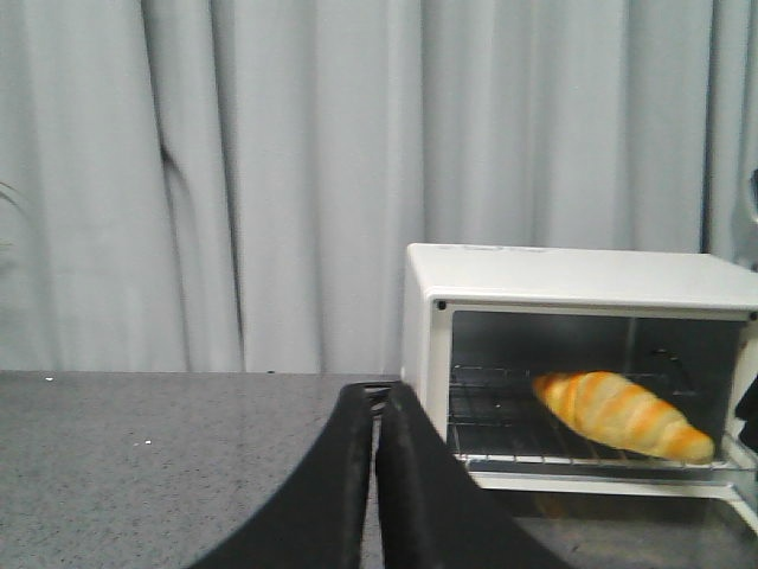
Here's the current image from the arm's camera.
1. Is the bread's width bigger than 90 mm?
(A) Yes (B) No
B
